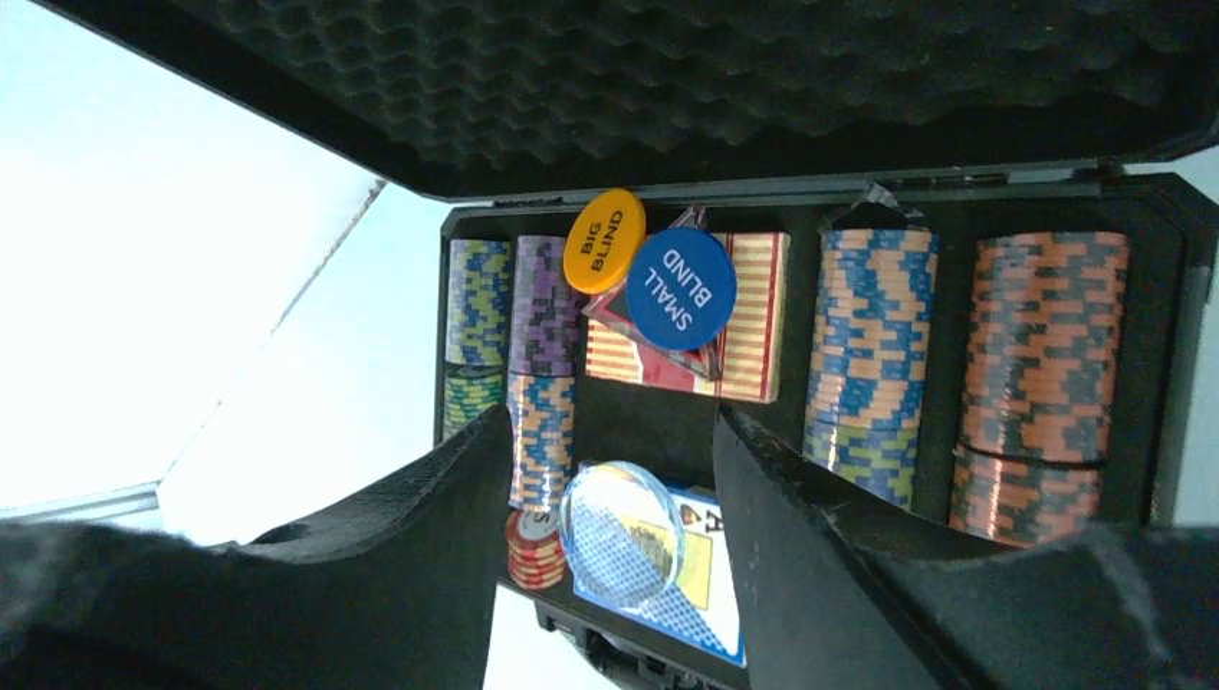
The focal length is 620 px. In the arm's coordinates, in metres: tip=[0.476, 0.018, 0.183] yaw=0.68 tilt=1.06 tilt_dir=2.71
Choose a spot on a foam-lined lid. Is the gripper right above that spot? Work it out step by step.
Foam-lined lid: pixel (489, 99)
Going straight down, the gripper lands at: (793, 395)
Error right in the image ≈ -0.114 m
Error up in the image ≈ 0.126 m
Image right, in the arm's axes = (cos(yaw), sin(yaw)) = (cos(0.68), sin(0.68)) = (0.778, 0.629)
Image up, in the arm's axes = (-sin(yaw), cos(yaw)) = (-0.629, 0.778)
Move = error right · image right + error up · image up = -0.114 · (0.778, 0.629) + 0.126 · (-0.629, 0.778) = (-0.168, 0.026) m
Target = tip + move = (0.476, 0.018) + (-0.168, 0.026) = (0.308, 0.044) m
Distance to move = √((-0.168)² + 0.026²) = 0.170 m
Lined up (within 0.02 m)? 0.170 ≥ 0.02, so no
